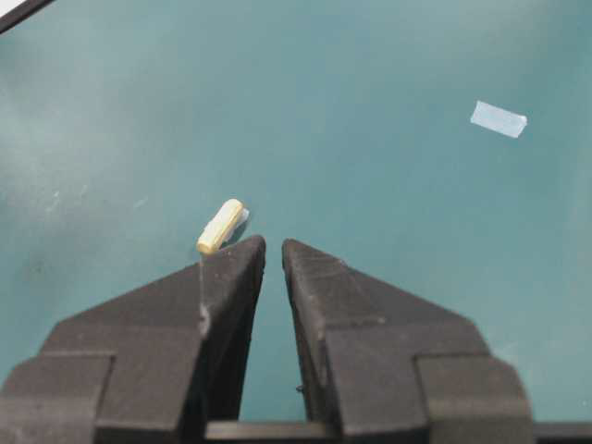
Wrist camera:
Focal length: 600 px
In this image, the depth of the surface at x=285, y=21 is roughly 31.2 cm.
The depth of the surface at x=567, y=382 is 22.5 cm.
distance from the surface at x=188, y=407 to the surface at x=285, y=21 is roughly 26.8 cm
The segment joining the surface at x=567, y=382 and the surface at x=556, y=215 has a length of 8.3 cm.
Looking at the surface at x=260, y=252 and the surface at x=509, y=180, what sits nearer the lens is the surface at x=260, y=252.
The surface at x=188, y=407 has a depth from the camera of 7.8 cm.
The surface at x=556, y=215 lies at roughly 27.4 cm from the camera.
